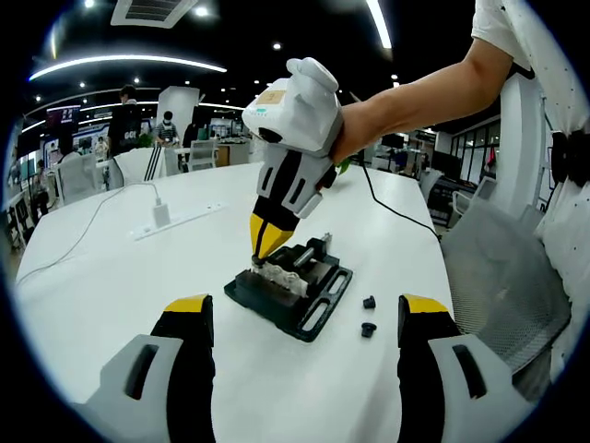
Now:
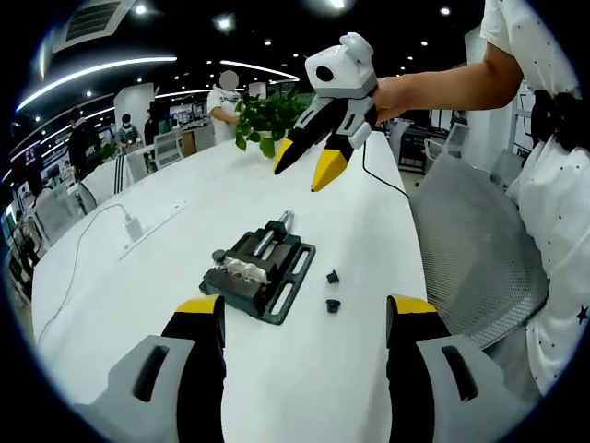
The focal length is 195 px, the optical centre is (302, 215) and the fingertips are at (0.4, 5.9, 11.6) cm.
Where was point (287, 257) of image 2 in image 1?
[325, 275]
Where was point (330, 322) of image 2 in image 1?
[364, 346]
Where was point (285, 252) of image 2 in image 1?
[325, 270]
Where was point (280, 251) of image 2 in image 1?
[320, 268]
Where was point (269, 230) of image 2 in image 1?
[310, 247]
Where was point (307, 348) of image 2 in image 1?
[338, 369]
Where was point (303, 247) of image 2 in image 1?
[341, 270]
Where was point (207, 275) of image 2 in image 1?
[241, 276]
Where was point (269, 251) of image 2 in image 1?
[308, 267]
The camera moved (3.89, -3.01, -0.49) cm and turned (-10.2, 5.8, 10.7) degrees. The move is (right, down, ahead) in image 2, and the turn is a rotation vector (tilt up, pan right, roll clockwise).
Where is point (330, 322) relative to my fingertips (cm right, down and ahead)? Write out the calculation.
Match in image 1: (364, 346)
Lens distortion: too large to triangulate
Estimated depth ~ 20.8 cm
Right of the camera ~ 3.4 cm
Down from the camera ~ 12.9 cm
Offset = (right, down, depth) - fingertips = (3.4, 12.9, 20.8) - (0.4, 5.9, 11.6) = (3.0, 7.0, 9.2) cm
Between the fingers? no
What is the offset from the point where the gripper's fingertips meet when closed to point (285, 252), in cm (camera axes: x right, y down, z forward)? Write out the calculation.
Match in image 1: (325, 270)
Lens distortion: small
With the camera's turn undone = (325, 270) rotated by (10.2, -5.8, -10.7) degrees = (311, 231)
Disparity in x = 311 - 285 = 26 px
Pixels from centre = 311 - 302 = 9 px
Depth = (focal length * move right - pixels from centre * move ahead) / disparity = (195 * 3.89 - 9 * (-0.49)) / 26 = (758.55 - (-4.41)) / 26 = 762.96 / 26 = 29.3 cm
Right of the camera = (x - centre x) * depth / focal length = (285 - 302) * 29.3 / 195 = -2.6 cm
Down from the camera = (y - centre y) * depth / focal length = (252 - 215) * 29.3 / 195 = 5.6 cm
Offset = (right, down, depth) - fingertips = (-2.6, 5.6, 29.3) - (0.4, 5.9, 11.6) = (-3.0, -0.3, 17.7) cm
Between the fingers? no
